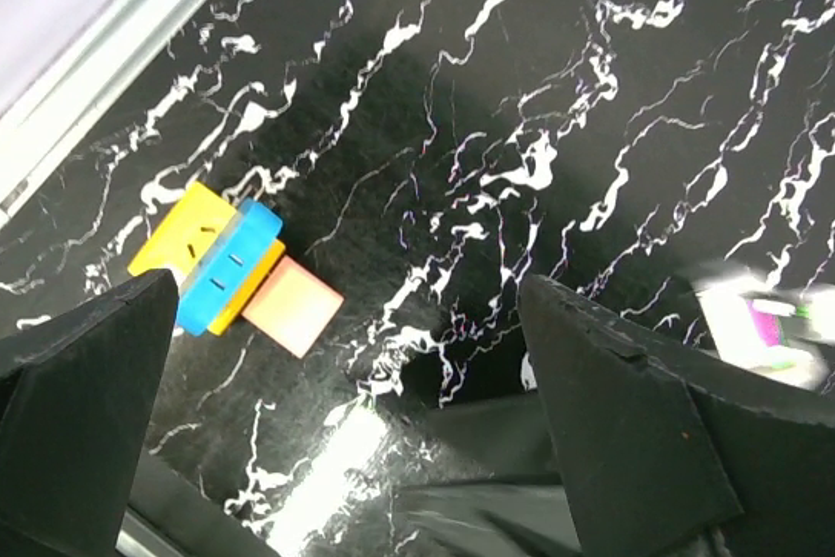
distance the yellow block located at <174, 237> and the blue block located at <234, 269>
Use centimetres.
6.9 centimetres

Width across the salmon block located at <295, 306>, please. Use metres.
0.042 metres

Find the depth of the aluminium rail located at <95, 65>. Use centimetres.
37.3 centimetres

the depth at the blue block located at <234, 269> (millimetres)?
254 millimetres

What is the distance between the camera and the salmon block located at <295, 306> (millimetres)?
333 millimetres

